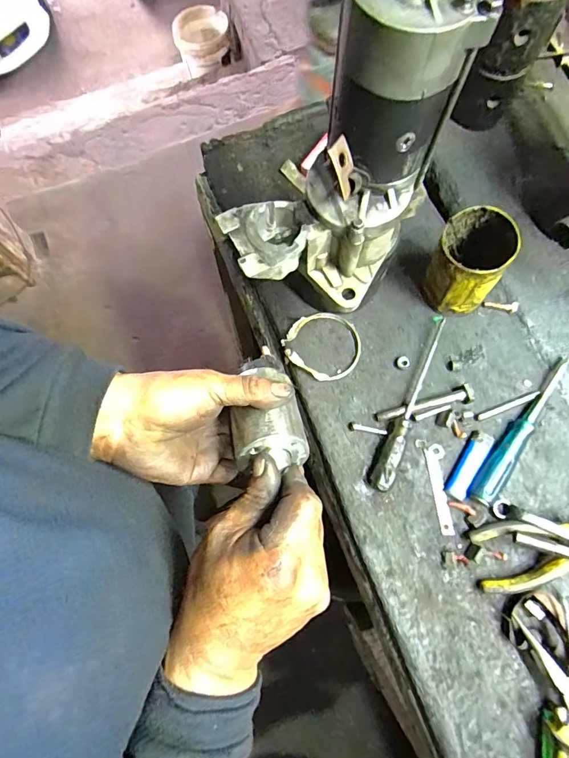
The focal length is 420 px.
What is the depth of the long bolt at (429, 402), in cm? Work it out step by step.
Edges: (377, 422), (472, 391)
Real size ≈ 11.6 cm
Apparent size = √((472 - 377)² + (422 - 391)²) = 100 px
Depth = focal length · real size / apparent size = 420 · 11.6 / 100 = 48.7 cm
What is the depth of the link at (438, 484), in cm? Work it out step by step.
Edges: (432, 444), (451, 536)
Real size ≈ 10.6 cm
Apparent size = √((451 - 432)² + (536 - 444)²) = 94 px
Depth = focal length · real size / apparent size = 420 · 10.6 / 94 = 47.4 cm
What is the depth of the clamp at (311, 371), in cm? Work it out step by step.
Edges: (280, 342), (361, 342)
Real size ≈ 9.9 cm
Apparent size = 361 - 280 = 81 px
Depth = focal length · real size / apparent size = 420 · 9.9 / 81 = 51.3 cm
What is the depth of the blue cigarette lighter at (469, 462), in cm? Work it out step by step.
Edges: (484, 433), (451, 498)
Real size ≈ 8.2 cm
Apparent size = √((484 - 451)² + (498 - 433)²) = 73 px
Depth = focal length · real size / apparent size = 420 · 8.2 / 73 = 47.2 cm
